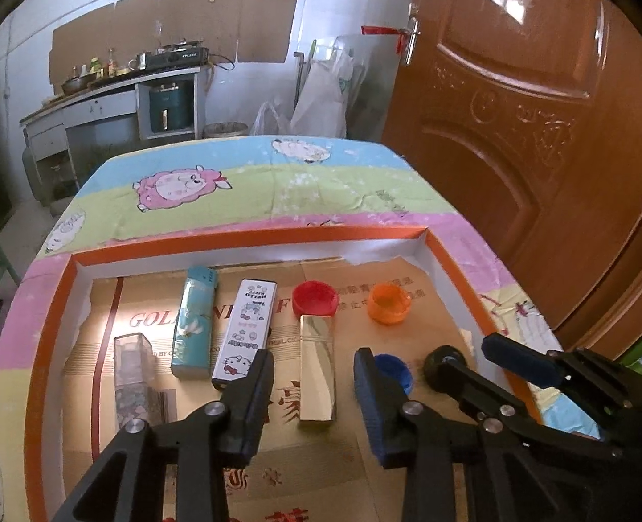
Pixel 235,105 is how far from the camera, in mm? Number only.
1561
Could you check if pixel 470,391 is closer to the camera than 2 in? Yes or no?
no
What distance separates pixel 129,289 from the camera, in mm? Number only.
169
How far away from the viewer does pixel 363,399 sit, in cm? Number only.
9.3
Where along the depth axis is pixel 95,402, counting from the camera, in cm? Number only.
10.3
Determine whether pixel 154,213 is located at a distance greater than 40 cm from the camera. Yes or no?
no
